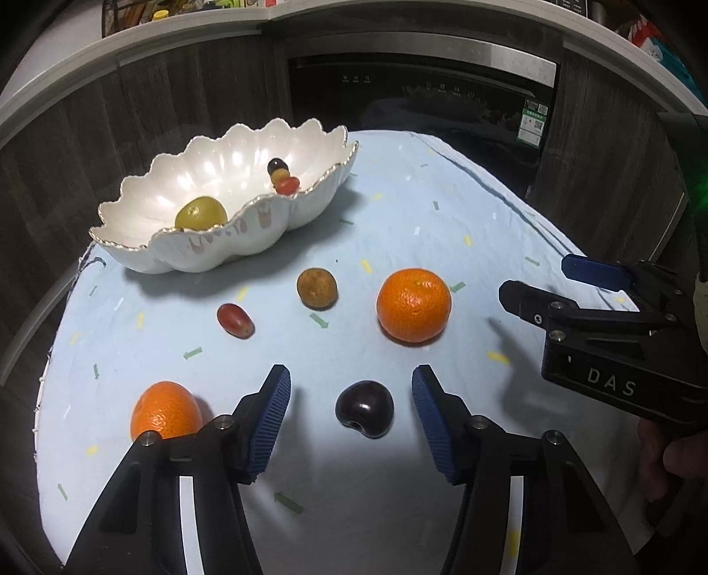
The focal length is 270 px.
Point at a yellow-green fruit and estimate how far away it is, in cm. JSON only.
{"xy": [205, 212], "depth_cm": 19.6}
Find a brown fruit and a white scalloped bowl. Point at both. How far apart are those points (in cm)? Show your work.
Brown fruit: pixel (315, 282), depth ≈ 17.2 cm
White scalloped bowl: pixel (225, 168), depth ≈ 31.4 cm
Offset across the image ≈ 22.6 cm
Depth offset = 31.4 − 17.2 = 14.2 cm
Total distance = √(offset across the image² + depth offset²) = √(22.6² + 14.2²) = 26.7 cm
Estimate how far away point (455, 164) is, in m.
0.330
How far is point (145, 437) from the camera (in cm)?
6.1
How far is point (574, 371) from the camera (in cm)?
7.1
